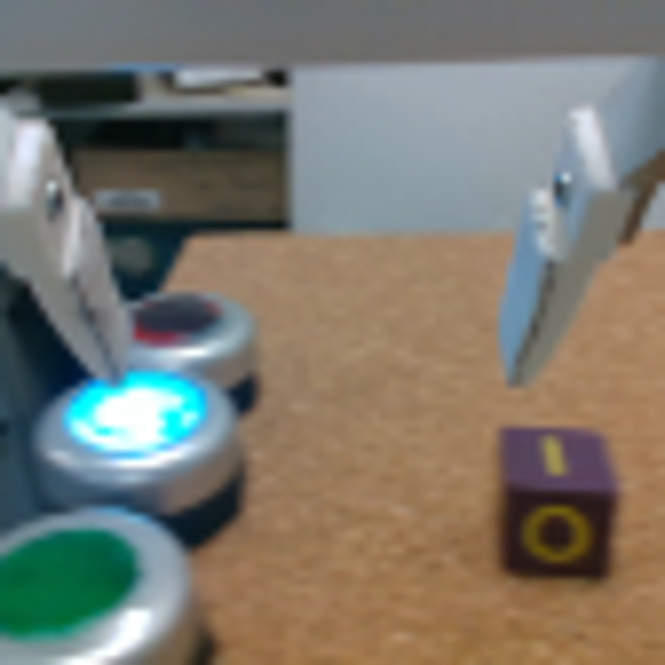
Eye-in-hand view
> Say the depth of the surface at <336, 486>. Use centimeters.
31
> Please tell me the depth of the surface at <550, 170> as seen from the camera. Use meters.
1.00
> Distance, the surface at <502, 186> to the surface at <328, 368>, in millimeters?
698
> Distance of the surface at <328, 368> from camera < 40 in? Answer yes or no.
yes
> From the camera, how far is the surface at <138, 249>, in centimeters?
139
